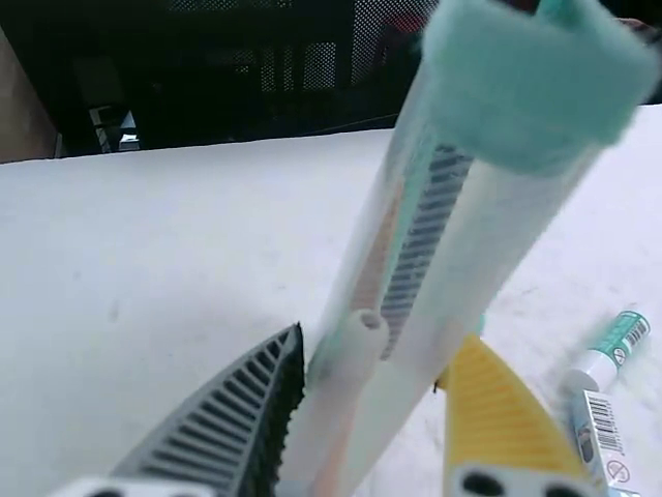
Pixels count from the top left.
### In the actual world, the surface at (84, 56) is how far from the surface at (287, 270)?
Just about 124.2 centimetres.

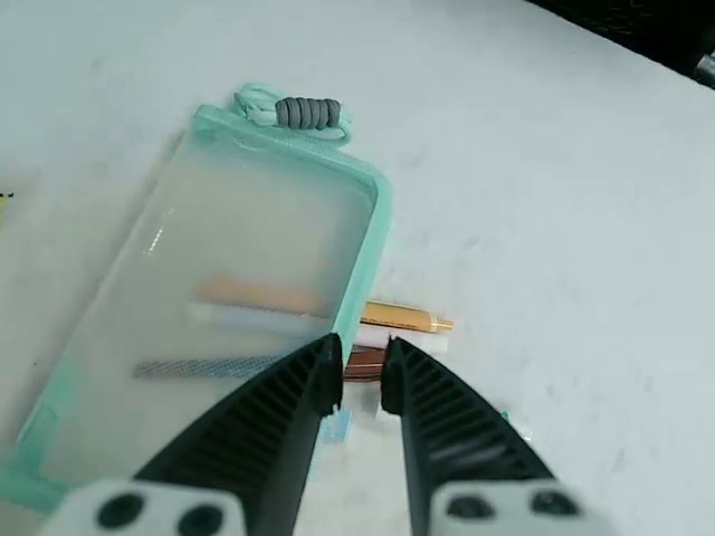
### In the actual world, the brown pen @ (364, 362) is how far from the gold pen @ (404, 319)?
Just about 3.5 centimetres.

